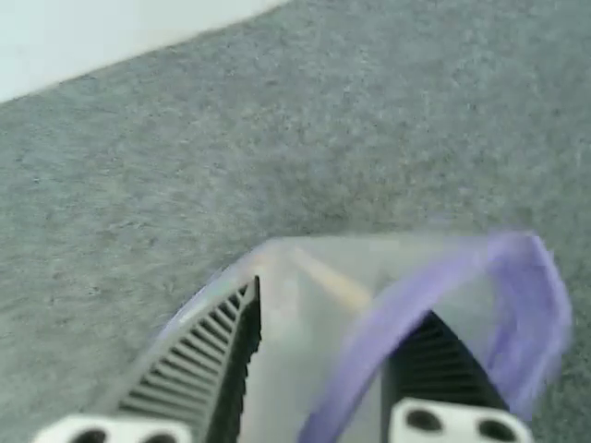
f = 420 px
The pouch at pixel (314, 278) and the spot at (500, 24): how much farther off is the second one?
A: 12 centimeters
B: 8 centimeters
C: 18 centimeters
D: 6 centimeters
C: 18 centimeters

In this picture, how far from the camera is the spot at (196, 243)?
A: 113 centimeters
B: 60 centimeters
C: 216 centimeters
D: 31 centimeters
D: 31 centimeters

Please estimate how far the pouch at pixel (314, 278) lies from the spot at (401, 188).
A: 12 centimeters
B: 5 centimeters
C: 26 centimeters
A: 12 centimeters

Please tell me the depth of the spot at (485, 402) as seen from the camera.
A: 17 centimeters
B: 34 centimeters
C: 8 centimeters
C: 8 centimeters

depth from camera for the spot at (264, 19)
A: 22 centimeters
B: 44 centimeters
B: 44 centimeters

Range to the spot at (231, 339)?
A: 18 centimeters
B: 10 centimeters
B: 10 centimeters

